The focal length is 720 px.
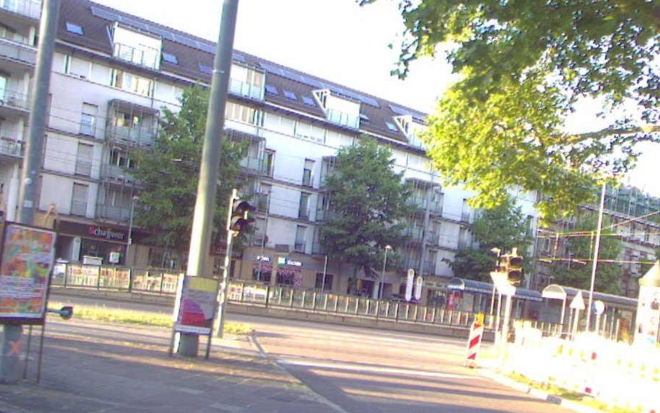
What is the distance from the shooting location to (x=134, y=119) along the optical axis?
5518cm

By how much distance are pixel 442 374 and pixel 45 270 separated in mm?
11175

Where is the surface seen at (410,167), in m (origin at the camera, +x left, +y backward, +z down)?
(-7.74, -68.90, -3.41)

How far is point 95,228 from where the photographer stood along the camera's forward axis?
5265 centimetres

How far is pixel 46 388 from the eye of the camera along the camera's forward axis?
23.5 feet

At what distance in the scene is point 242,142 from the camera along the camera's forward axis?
59.3 meters

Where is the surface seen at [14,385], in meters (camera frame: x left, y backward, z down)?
(3.06, -7.02, 1.69)

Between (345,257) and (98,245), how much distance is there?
1849 cm

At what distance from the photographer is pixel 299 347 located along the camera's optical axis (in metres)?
18.1

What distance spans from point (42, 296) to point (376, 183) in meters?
51.2

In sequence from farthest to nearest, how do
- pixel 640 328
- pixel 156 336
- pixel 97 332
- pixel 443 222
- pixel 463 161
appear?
1. pixel 443 222
2. pixel 640 328
3. pixel 463 161
4. pixel 156 336
5. pixel 97 332

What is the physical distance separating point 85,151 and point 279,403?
48142mm

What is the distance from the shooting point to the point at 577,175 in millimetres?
22680

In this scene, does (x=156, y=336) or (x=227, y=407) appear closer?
(x=227, y=407)

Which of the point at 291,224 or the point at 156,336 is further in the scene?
the point at 291,224

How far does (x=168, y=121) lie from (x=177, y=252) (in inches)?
411

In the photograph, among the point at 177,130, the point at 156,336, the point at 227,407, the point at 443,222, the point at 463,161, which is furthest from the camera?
the point at 443,222

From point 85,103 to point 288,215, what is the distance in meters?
17.7

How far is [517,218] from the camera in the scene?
68365mm

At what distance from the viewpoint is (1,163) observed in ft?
160

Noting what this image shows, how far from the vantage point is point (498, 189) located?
747 inches

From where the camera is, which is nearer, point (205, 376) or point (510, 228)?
point (205, 376)

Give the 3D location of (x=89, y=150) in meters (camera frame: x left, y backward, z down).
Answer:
(17.05, -53.31, -3.72)
